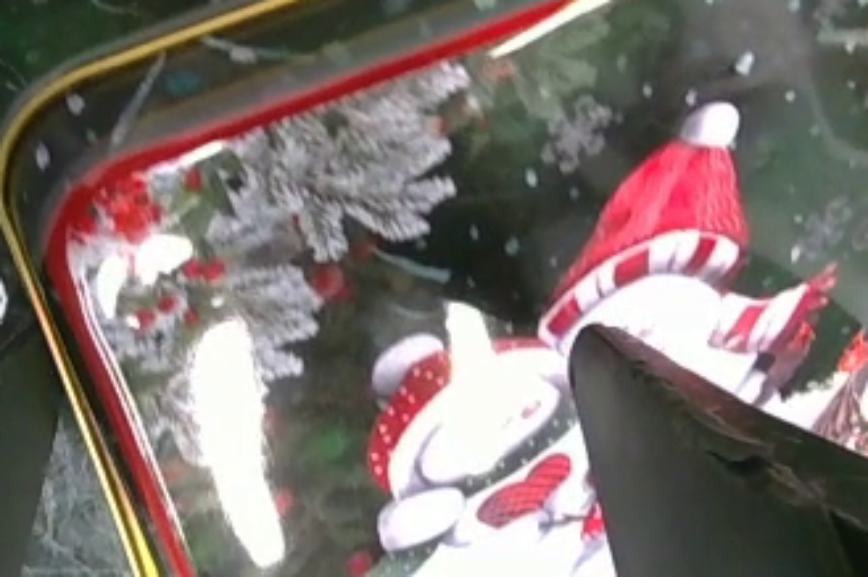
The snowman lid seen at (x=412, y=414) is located two centimetres from the end effector's fingertips.
